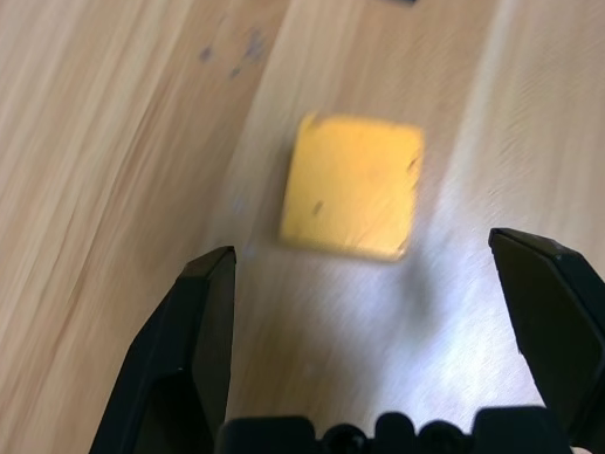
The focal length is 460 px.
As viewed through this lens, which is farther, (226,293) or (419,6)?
(419,6)

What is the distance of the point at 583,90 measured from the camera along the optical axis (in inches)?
7.25

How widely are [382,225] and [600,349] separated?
0.242 ft

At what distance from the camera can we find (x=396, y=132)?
145 mm

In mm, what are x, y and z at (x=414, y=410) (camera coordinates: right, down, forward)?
(42, 68, 171)

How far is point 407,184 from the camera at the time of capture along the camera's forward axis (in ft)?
0.468

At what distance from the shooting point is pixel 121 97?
7.59 inches

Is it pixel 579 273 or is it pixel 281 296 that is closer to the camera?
pixel 579 273

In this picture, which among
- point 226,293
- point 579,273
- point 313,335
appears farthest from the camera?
point 313,335

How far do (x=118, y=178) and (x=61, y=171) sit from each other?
24 mm

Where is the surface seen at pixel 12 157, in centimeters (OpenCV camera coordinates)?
(-12.0, -2.9, 19.2)

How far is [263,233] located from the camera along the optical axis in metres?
0.183

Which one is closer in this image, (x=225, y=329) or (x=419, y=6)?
(x=225, y=329)

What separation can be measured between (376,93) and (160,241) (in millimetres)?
105

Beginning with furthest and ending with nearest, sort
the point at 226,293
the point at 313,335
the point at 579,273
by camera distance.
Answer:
the point at 313,335 → the point at 226,293 → the point at 579,273

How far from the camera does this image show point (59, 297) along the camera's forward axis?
183 mm

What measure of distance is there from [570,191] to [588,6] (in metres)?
0.078

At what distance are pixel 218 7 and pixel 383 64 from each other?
0.073m

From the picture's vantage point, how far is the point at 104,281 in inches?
7.22

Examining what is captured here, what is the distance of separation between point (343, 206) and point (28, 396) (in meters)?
0.144

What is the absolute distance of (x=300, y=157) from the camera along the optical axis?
0.146 m

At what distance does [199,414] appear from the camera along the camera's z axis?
0.272 ft

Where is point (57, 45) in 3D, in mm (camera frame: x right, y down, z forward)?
(-103, -77, 197)
